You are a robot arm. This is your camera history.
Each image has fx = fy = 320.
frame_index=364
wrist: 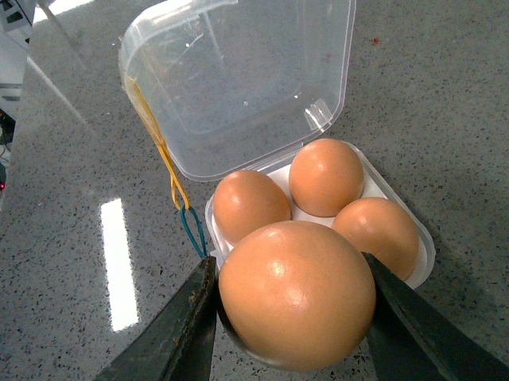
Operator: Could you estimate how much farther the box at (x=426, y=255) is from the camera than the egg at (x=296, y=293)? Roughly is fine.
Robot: 7 centimeters.
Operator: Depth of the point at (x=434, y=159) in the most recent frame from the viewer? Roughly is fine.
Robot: 22 centimeters.
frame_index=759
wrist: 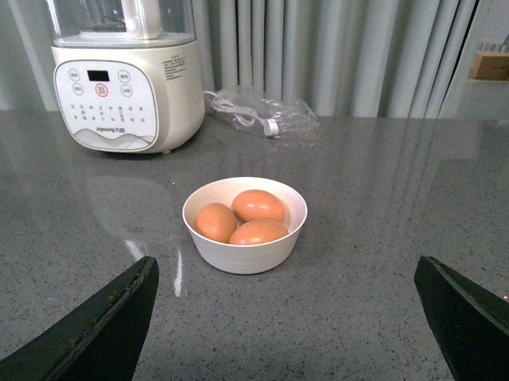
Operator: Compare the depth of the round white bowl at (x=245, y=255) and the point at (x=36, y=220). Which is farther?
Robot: The point at (x=36, y=220).
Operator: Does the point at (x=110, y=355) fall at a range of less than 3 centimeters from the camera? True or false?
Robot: False.
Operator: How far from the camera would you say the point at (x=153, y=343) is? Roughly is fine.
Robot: 23 centimeters.
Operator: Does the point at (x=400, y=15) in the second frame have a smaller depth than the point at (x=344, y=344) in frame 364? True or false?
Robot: False.
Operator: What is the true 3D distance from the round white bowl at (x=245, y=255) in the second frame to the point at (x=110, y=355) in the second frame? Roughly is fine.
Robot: 19 centimeters.
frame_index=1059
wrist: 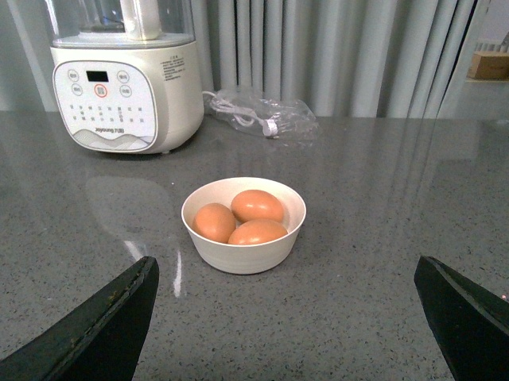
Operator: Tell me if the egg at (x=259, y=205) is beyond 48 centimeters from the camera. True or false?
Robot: False.
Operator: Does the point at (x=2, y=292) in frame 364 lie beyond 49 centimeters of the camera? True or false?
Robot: False.
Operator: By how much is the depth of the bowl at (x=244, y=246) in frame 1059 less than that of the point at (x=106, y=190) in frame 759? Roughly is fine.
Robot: 17 centimeters.
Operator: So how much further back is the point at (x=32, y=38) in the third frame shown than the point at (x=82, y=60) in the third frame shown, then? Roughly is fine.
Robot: 25 centimeters.
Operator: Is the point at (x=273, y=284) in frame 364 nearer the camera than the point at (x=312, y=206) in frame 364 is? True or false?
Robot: True.
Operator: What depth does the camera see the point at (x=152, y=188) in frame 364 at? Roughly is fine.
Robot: 25 centimeters.
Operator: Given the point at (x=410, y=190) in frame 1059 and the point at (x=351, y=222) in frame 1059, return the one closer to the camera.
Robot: The point at (x=351, y=222) in frame 1059.
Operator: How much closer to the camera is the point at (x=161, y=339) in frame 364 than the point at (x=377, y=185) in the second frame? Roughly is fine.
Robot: 37 centimeters.
